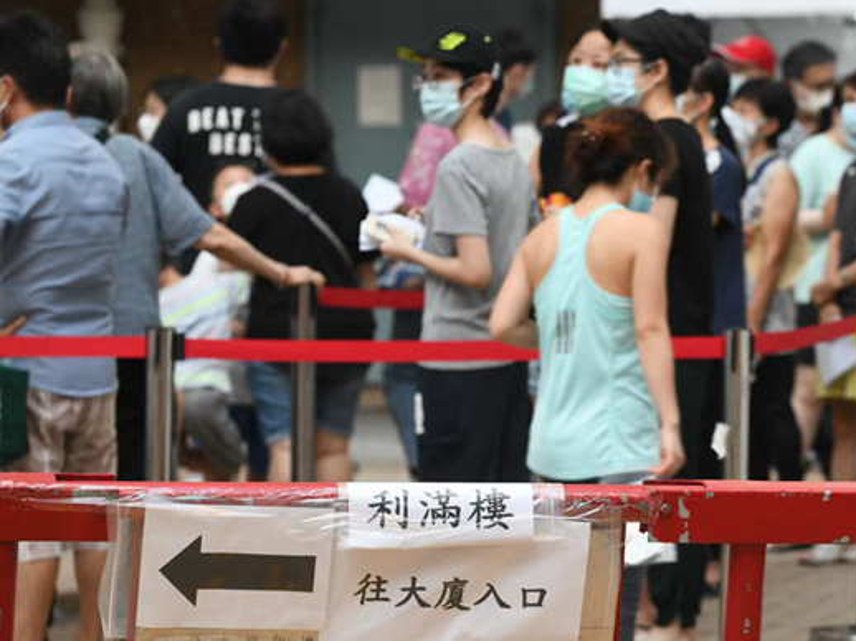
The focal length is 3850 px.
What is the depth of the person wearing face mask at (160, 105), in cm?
1746.9
